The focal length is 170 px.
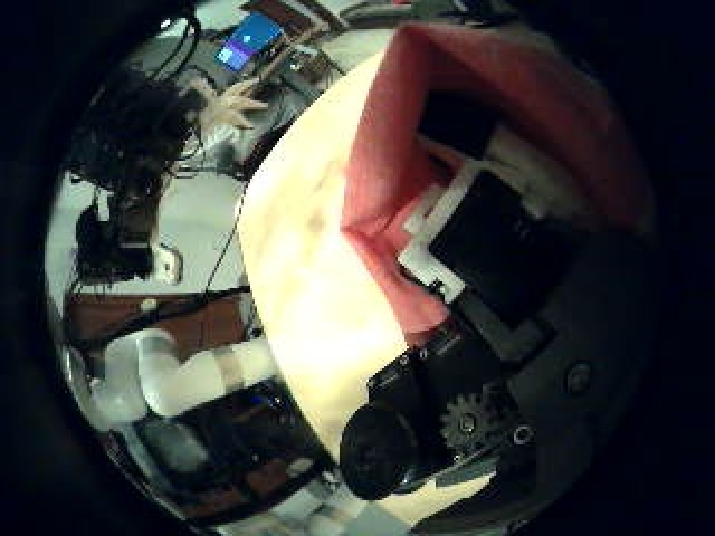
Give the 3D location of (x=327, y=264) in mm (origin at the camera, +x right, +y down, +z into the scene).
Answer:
(-34, 2, 232)

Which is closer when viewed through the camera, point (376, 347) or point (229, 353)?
point (376, 347)

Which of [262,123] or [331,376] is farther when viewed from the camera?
[262,123]

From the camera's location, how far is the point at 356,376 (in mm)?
203

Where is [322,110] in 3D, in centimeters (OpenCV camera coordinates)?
(-5.9, -30.9, 26.2)

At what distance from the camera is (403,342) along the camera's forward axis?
175mm

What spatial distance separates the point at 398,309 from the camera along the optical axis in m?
0.155

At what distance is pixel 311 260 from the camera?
9.77 inches

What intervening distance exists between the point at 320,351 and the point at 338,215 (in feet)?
0.665

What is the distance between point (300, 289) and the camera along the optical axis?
260mm

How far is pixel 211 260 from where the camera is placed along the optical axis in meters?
1.388

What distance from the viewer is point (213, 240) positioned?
1514 millimetres

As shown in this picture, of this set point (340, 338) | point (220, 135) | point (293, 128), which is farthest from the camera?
point (220, 135)

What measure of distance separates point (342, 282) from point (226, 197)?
86.27 inches

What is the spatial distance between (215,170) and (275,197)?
43.20 inches

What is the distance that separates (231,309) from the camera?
136.8 cm

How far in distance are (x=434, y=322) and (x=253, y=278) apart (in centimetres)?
35.9
